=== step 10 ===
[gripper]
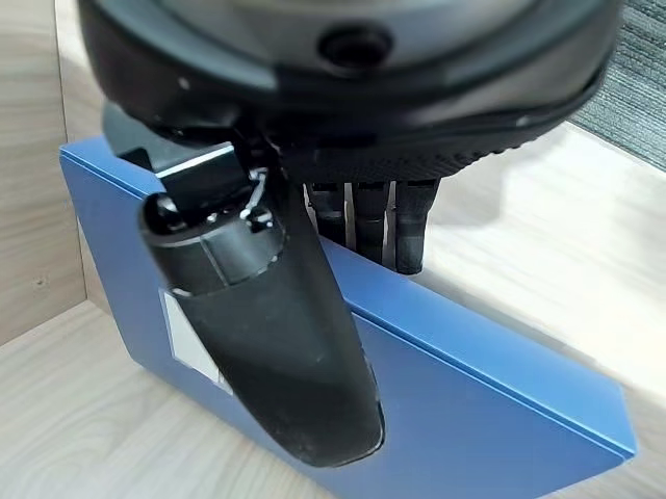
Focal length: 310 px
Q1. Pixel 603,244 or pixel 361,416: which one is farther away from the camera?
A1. Pixel 603,244.

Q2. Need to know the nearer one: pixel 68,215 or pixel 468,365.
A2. Pixel 468,365.

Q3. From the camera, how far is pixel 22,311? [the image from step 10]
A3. 305mm.

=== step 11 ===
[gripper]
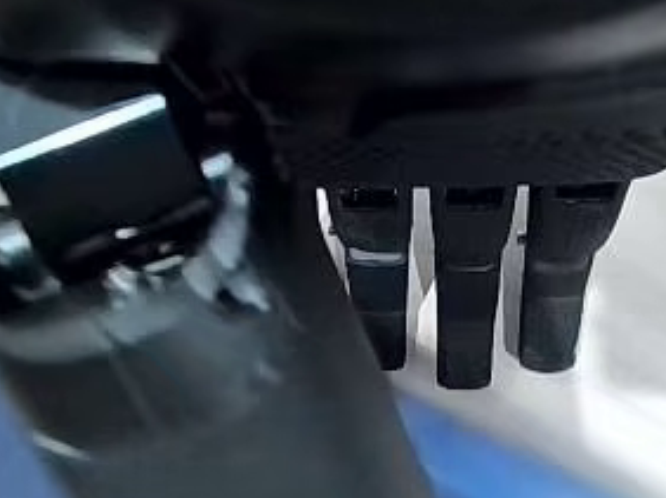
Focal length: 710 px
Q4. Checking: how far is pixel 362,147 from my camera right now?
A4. 66mm.

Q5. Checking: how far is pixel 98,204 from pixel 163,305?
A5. 9mm.

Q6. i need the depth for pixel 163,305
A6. 55mm.

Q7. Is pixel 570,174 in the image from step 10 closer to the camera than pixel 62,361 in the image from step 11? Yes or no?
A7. No.

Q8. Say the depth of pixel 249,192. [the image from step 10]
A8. 57mm.

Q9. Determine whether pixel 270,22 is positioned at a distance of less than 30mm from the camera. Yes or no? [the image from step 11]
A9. No.

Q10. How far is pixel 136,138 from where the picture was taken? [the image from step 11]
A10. 57mm.

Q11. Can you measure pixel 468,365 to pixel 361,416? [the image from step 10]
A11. 58mm.

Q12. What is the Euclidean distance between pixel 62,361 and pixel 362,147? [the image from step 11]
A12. 31mm.

